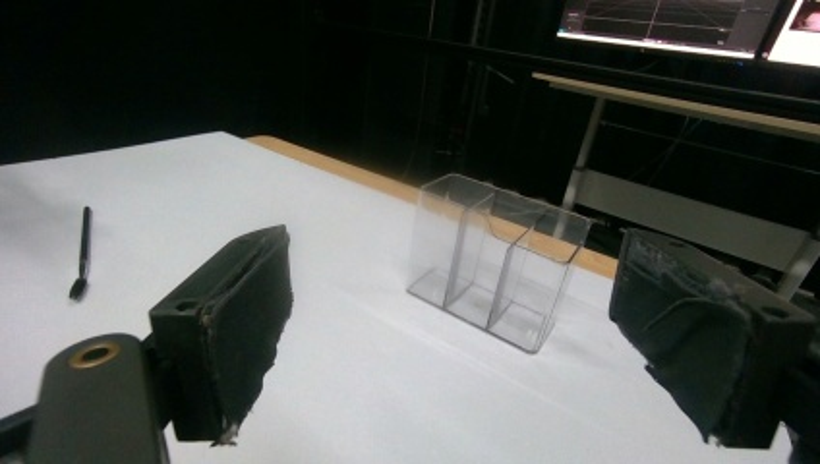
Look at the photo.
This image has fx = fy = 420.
**Question:** Planning a pinch grasp on the organizer: how wide is it? Tell me briefly.
**Answer:** About 126 millimeters across.

**Question:** The organizer — depth? Answer in a sentence.
**Answer:** The depth is 315 millimeters.

